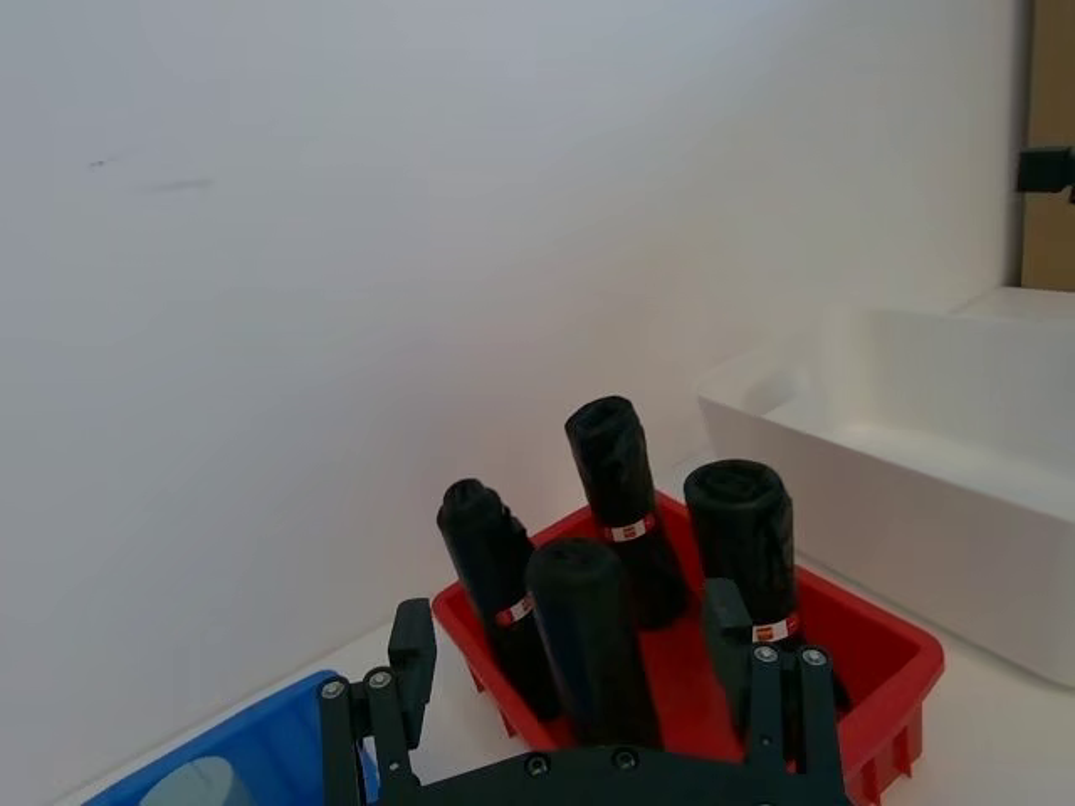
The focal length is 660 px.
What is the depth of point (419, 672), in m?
0.164
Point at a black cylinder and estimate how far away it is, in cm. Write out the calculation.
Position in the image: (576, 580)
Edge pixels: (548, 657), (635, 637)
Apparent span = √((635 − 548)² + (657 − 637)²) = 89 px
Real span ≈ 3.8 cm
Distance from the camera = focal length × real span / apparent span = 660 × 3.8 / 89 = 28.2 cm
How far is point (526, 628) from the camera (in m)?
0.373
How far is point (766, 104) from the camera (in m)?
0.592
